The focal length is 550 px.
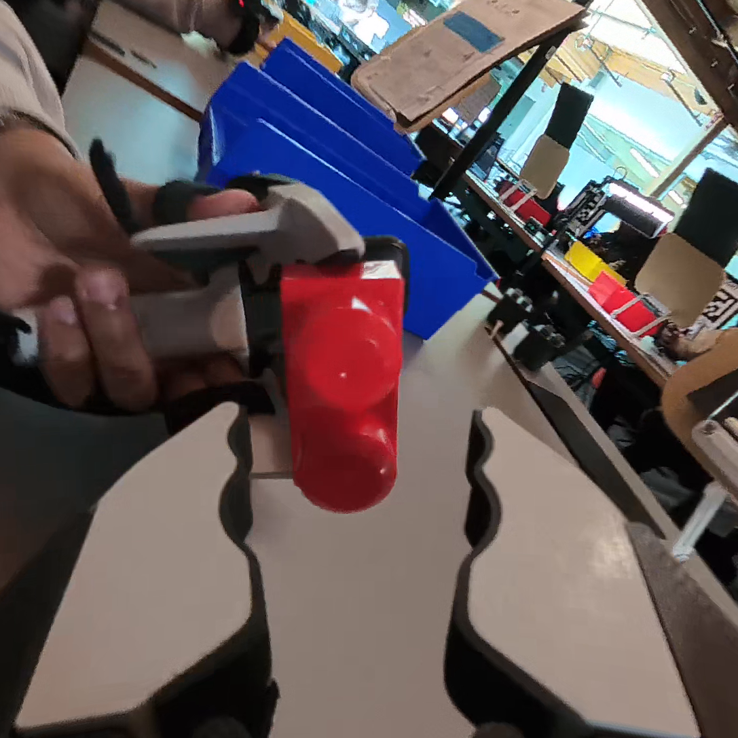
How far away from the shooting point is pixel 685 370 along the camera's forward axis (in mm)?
485

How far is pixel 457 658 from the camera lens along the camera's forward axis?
0.072 meters

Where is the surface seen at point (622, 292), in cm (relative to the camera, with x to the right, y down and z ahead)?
(104.3, -28.0, 232.5)

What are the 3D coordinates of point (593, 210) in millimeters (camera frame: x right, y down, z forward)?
(1173, -782, 3017)

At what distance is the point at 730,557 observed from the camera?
1883mm

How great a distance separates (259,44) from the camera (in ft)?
3.739

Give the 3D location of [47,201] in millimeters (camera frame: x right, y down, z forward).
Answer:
(-125, -62, 221)

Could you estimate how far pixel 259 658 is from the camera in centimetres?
7.1

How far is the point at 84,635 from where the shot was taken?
67 mm

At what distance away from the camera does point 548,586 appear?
7.7cm

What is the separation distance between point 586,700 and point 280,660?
0.608 ft

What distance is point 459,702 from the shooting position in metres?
0.073

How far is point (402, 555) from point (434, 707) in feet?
0.293

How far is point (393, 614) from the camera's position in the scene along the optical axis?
0.273 metres
